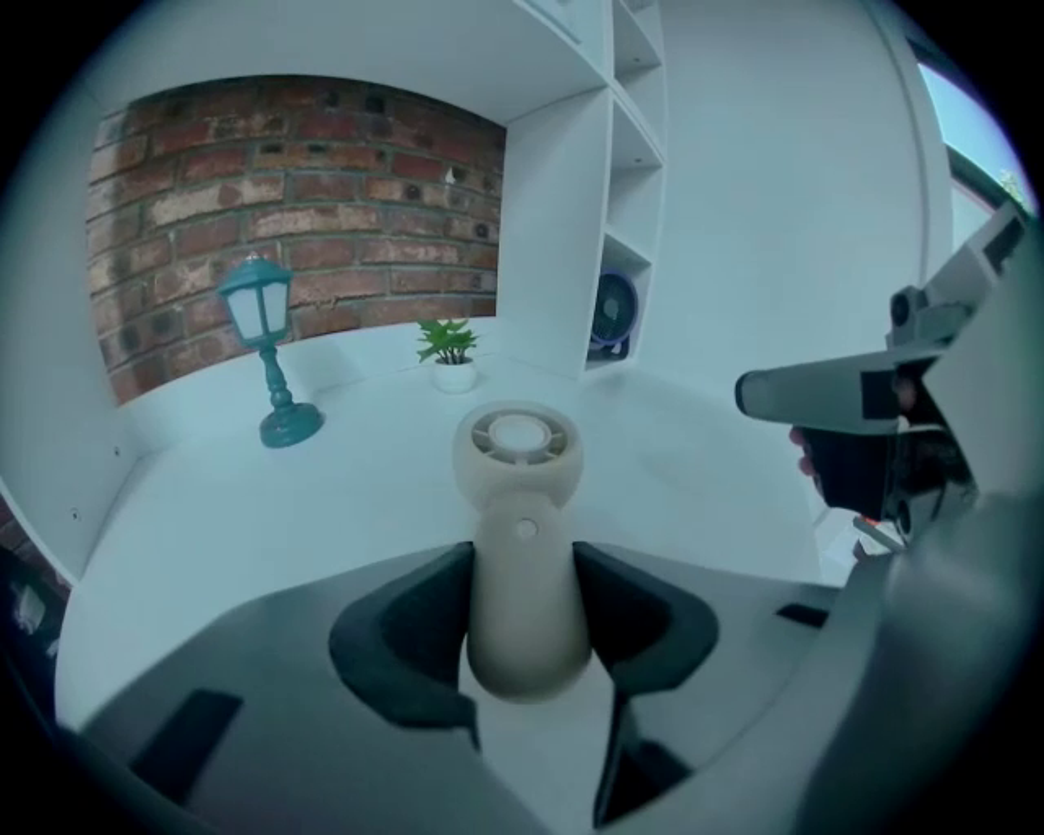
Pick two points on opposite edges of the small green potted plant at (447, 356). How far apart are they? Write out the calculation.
Real size ~ 9.9 cm
Edges: (447, 320), (447, 392)
Apparent size = 392 - 320 = 72 px
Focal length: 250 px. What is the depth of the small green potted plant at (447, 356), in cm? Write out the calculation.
Distance from the camera = focal length * real size / apparent size = 250 * 9.9 / 72 = 34.4 cm
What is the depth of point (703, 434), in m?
0.302
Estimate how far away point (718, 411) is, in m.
0.385
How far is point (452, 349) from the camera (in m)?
0.323
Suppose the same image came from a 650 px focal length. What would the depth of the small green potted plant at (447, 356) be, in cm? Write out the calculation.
Distance from the camera = focal length * real size / apparent size = 650 * 9.9 / 72 = 89.4 cm
